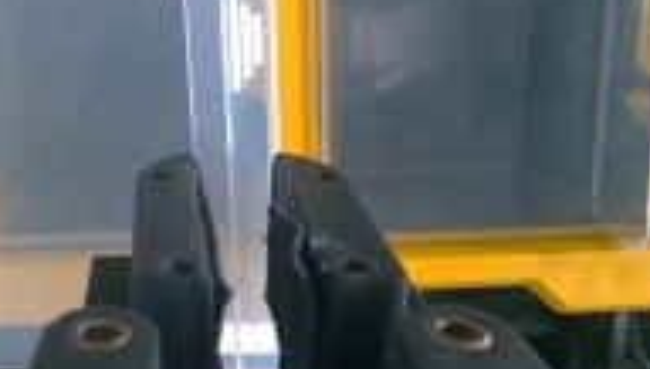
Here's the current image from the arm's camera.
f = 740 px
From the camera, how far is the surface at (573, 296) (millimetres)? around 193 millimetres
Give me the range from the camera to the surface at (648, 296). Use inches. around 7.7 inches
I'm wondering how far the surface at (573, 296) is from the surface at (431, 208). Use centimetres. around 3.9 centimetres
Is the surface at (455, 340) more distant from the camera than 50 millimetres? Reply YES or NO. YES
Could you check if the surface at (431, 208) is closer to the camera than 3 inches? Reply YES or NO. NO
